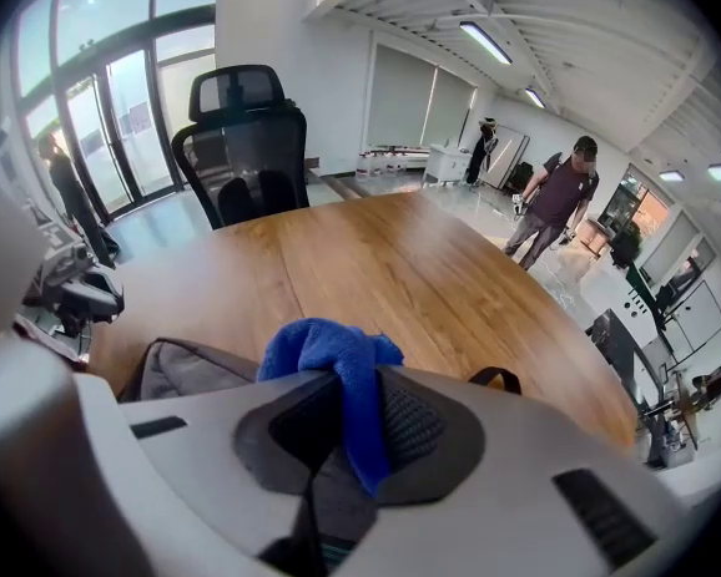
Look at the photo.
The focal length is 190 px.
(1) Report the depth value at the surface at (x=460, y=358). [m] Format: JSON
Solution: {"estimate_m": 0.257}
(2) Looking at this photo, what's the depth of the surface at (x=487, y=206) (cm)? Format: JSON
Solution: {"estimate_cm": 326.3}
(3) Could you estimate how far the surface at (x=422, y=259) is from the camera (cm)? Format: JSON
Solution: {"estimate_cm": 38.5}
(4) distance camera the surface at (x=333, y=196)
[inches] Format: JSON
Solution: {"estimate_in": 94.0}
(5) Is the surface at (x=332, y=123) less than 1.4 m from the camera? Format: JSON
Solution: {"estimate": false}
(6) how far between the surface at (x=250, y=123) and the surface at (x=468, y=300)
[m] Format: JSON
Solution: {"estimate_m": 0.916}
